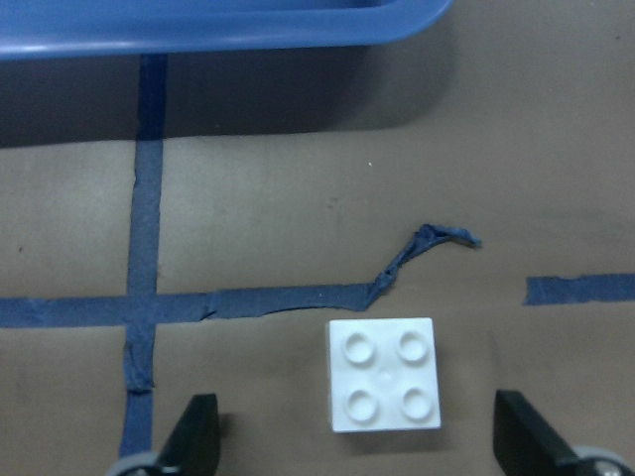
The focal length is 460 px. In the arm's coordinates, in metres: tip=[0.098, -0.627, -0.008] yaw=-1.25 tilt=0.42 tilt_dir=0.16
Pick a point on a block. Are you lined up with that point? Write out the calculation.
Block: at (382, 361)
Where the gripper would land: (353, 404)
Error right in the image ≈ 0.006 m
Error up in the image ≈ 0.013 m
Image right, in the arm's axes = (cos(yaw), sin(yaw)) = (cos(-1.25), sin(-1.25)) = (0.315, -0.949)
Image up, in the arm's axes = (-sin(yaw), cos(yaw)) = (0.949, 0.315)
Move = error right × image right + error up × image up = 0.006 × (0.315, -0.949) + 0.013 × (0.949, 0.315) = (0.014, -0.002) m
New position = tip + move = (0.098, -0.627) + (0.014, -0.002) = (0.112, -0.629) m
Length of the move = √(0.014² + (-0.002)²) = 0.014 m
Lined up (within 0.02 m)? 0.014 < 0.02, so yes
